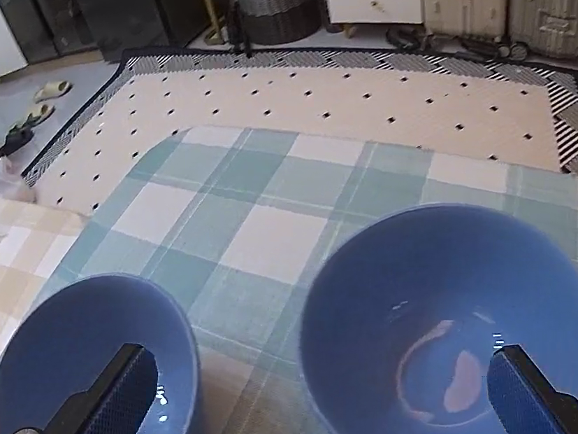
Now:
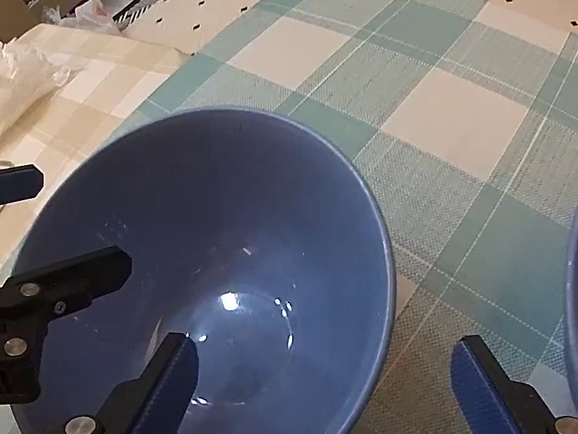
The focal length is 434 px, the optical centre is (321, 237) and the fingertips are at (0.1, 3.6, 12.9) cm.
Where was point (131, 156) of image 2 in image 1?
[54, 310]
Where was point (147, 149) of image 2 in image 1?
[63, 306]
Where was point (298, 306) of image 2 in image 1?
[172, 389]
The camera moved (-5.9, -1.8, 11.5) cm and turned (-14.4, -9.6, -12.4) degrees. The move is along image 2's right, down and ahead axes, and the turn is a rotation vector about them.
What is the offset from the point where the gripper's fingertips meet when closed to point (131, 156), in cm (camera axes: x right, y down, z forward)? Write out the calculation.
In image 1: (54, 310)
Lens distortion: too large to triangulate
Depth: about 18.0 cm
Right of the camera: about -8.6 cm
Down from the camera: about -3.7 cm
Offset = (right, down, depth) - fingertips = (-8.6, -3.7, 18.0) - (0.1, 3.6, 12.9) = (-8.7, -7.3, 5.1) cm
Between the fingers? no
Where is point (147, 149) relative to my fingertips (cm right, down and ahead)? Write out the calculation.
In image 1: (63, 306)
Lens distortion: too large to triangulate
Depth: about 18.0 cm
Right of the camera: about -7.8 cm
Down from the camera: about -3.9 cm
Offset = (right, down, depth) - fingertips = (-7.8, -3.9, 18.0) - (0.1, 3.6, 12.9) = (-7.9, -7.5, 5.1) cm
Between the fingers? no
